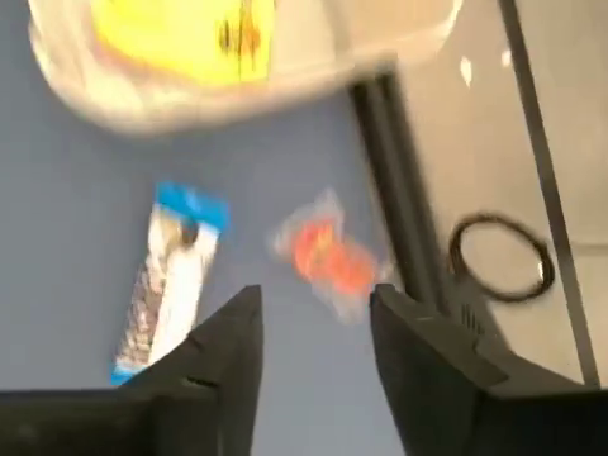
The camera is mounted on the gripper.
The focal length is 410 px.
Distance of pixel (12, 346) from the lens (centimetres)? Roughly is fine. Leave out the unit.
16
Distance of the blue-and-white bar located at (166, 298) from the lens (centimetres)? Roughly is fine. Leave out the unit.
19
Distance of the red candy located at (327, 259) from the lens (centimetres)? Roughly is fine. Leave out the unit.
21
Distance of pixel (25, 308) from the lens (centimetres)? Roughly is fine. Leave out the unit.
17
Distance of pixel (232, 114) from the lens (centimetres)? Roughly is fine. Leave out the unit.
20
Distance of pixel (91, 69) from the lens (centimetres)? Roughly is fine. Leave out the unit.
17
